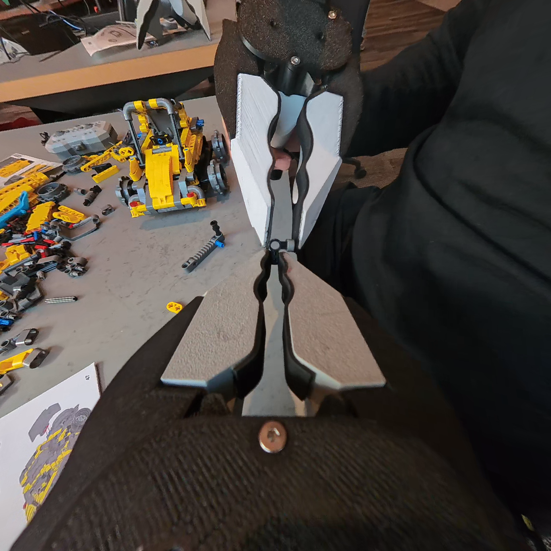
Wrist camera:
[request] From the camera's viewpoint, is the grey table near 125,286 closer in than the chair caster near 359,172? Answer yes or no.
[reply] yes
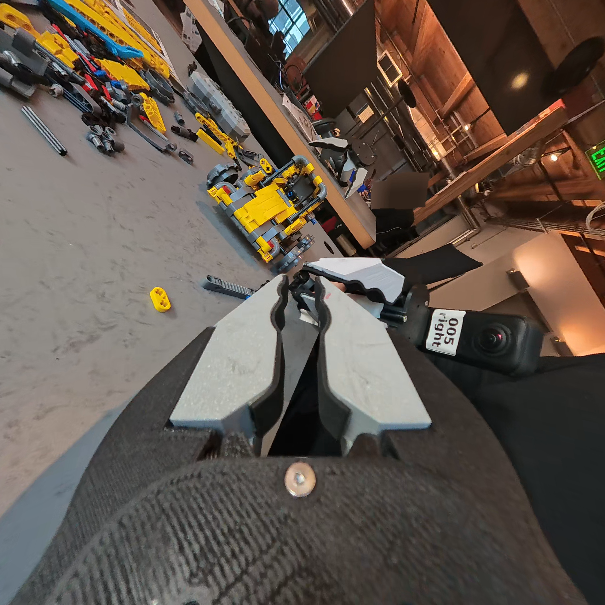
[request] From the camera's viewpoint, is the long gray table near 82,229 closer in than the grey toothed bar near 229,288? Answer yes or no.
[reply] yes
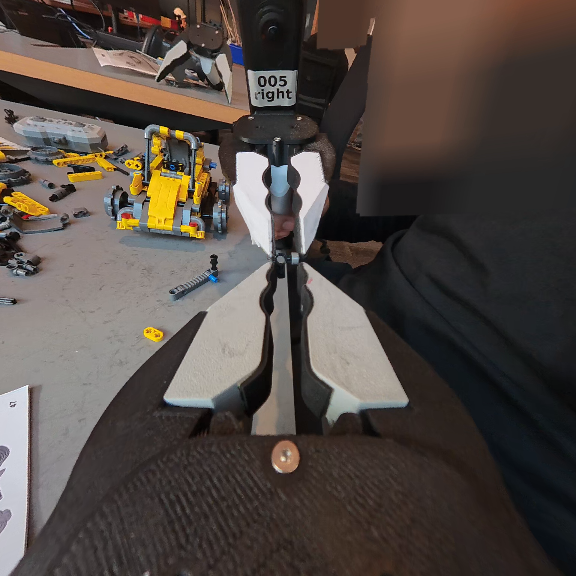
[request] From the camera's viewpoint, is the point at 328,94 closer in than the table near 93,311? Answer yes or no.
[reply] no
